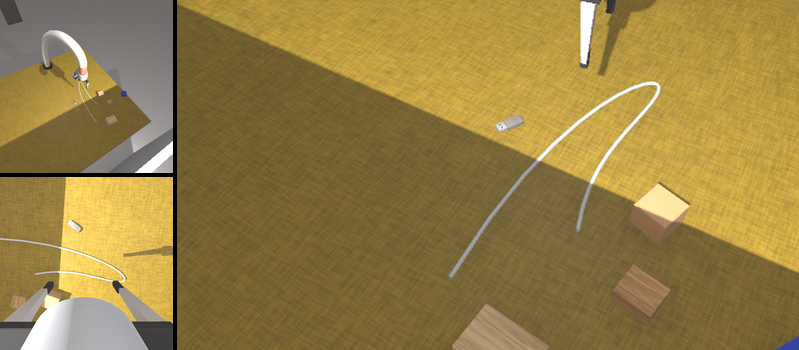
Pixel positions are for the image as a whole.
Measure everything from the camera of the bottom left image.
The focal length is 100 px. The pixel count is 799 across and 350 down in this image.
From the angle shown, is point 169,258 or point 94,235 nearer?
point 94,235

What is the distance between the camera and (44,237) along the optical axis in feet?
0.903

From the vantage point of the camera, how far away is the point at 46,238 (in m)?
0.277

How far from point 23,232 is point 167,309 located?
51.0 cm

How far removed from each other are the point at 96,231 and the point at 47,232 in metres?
0.132

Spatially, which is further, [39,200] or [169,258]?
[169,258]

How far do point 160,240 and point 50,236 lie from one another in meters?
0.307

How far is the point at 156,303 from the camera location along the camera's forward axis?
356 millimetres

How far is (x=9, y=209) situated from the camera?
252 mm

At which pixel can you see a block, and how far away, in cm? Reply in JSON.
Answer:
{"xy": [51, 299], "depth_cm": 28.4}

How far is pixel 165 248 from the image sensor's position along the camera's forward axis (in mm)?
312

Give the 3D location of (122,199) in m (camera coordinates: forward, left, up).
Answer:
(0.270, -0.090, 0.164)

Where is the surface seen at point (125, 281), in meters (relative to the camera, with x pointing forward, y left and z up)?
(0.327, -0.120, -0.056)

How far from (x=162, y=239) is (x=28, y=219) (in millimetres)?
368

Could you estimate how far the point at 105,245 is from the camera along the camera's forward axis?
0.967 ft

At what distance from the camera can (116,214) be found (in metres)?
0.278

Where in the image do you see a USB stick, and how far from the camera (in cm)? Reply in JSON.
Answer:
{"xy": [74, 226], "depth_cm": 26.8}

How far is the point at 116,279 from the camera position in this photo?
0.323 meters
